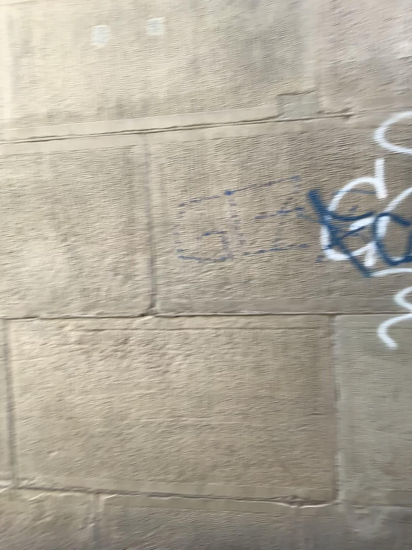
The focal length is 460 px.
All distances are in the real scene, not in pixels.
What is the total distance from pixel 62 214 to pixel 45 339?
649 millimetres

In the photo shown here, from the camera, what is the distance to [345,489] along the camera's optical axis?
2152 millimetres

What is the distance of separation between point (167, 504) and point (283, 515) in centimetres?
57

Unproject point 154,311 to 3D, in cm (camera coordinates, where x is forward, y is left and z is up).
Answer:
(227, 26, -19)

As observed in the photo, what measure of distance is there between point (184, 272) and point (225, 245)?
241mm

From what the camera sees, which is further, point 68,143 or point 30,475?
point 30,475

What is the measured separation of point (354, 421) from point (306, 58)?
1.68 meters

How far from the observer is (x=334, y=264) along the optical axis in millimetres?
2107

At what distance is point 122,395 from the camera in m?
2.32

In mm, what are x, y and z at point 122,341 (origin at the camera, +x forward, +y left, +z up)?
(2307, 426, -343)

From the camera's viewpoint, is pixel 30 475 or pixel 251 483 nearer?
pixel 251 483

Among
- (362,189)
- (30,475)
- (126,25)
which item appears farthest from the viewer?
(30,475)

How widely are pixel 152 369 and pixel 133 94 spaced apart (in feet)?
4.42

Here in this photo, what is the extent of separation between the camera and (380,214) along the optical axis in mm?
2055

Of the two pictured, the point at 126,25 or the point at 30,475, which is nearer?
the point at 126,25

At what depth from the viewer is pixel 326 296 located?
212 centimetres

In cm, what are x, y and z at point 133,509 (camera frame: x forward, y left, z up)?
(234, 38, -120)

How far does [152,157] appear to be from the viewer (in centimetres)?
222

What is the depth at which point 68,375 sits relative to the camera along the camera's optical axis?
92.9 inches

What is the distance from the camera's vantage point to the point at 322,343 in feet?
7.00

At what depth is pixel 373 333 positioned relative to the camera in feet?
6.86

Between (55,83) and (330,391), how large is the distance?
2003 mm

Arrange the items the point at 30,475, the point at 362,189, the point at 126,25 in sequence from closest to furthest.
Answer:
the point at 362,189, the point at 126,25, the point at 30,475
